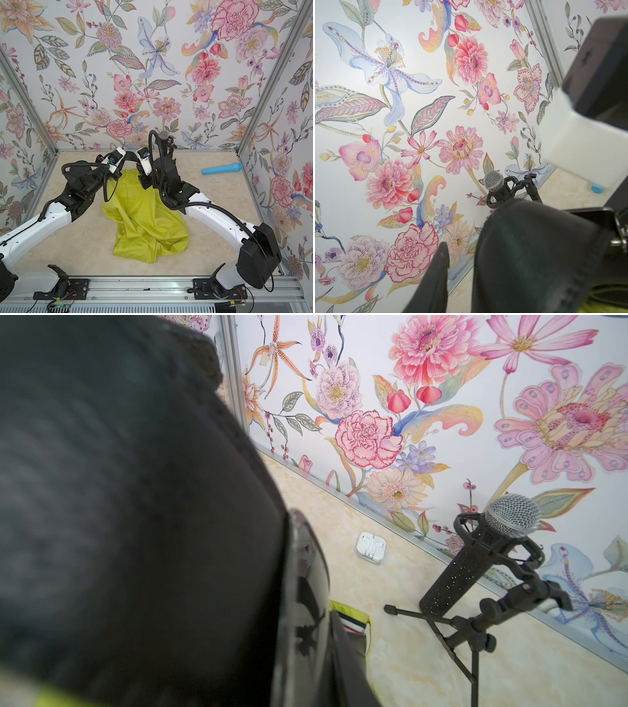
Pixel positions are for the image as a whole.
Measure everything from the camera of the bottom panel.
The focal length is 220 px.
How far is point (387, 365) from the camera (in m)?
0.40
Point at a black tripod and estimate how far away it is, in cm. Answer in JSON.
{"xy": [492, 612], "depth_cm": 24.8}
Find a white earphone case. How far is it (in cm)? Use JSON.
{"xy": [370, 547], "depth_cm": 46.6}
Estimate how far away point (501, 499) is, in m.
0.27
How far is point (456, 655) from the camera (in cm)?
34.6
